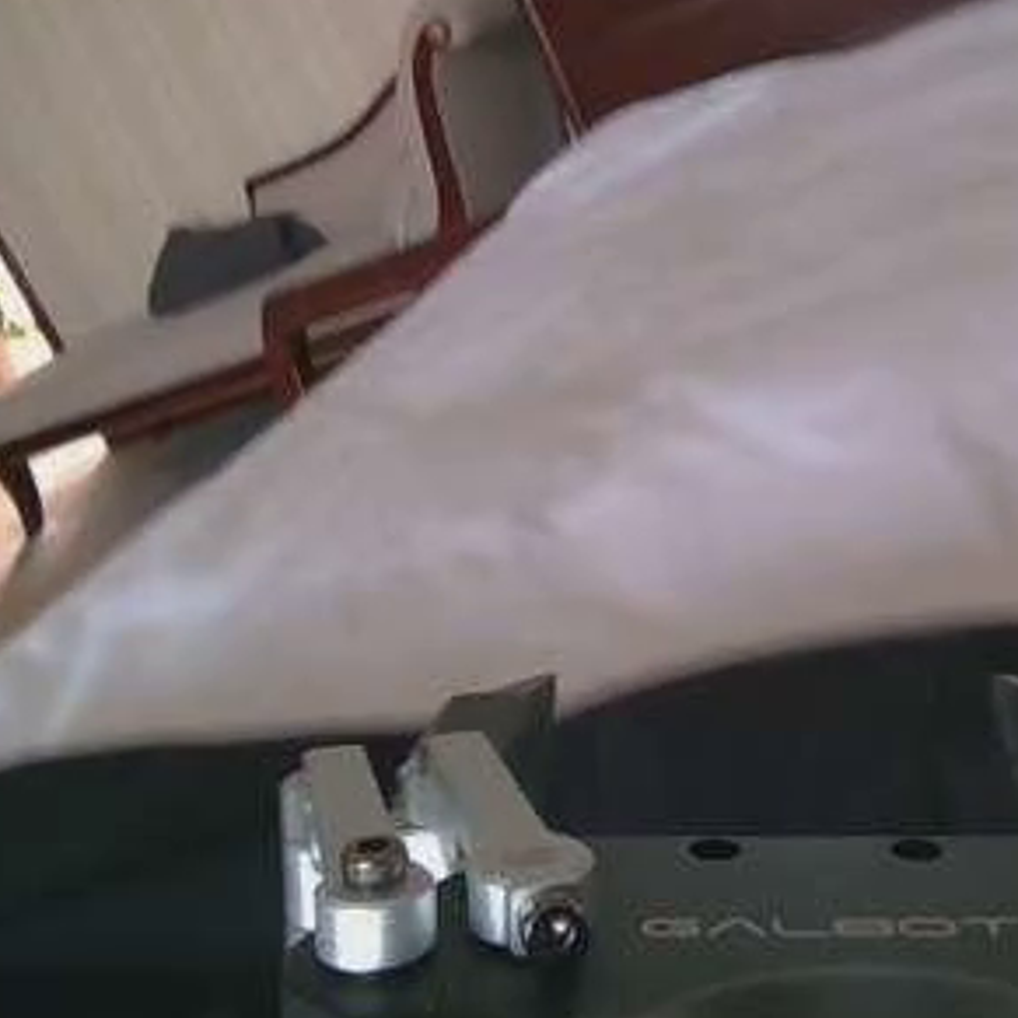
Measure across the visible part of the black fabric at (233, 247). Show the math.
Physical size ~ 44.7 cm
Endpoints: (152, 280), (301, 220)
Size in pixels = sqrt((301 - 152)**2 + (280 - 220)**2) = 161 px
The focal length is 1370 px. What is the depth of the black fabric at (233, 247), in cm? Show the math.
Depth = focal length * physical size / size in pixels = 1370 * 44.7 / 161 = 380.4 cm
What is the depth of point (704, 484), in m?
0.578
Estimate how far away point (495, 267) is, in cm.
122.0
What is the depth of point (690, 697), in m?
0.392
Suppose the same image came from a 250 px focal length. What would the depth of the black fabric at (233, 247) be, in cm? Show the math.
Depth = focal length * physical size / size in pixels = 250 * 44.7 / 161 = 69.4 cm
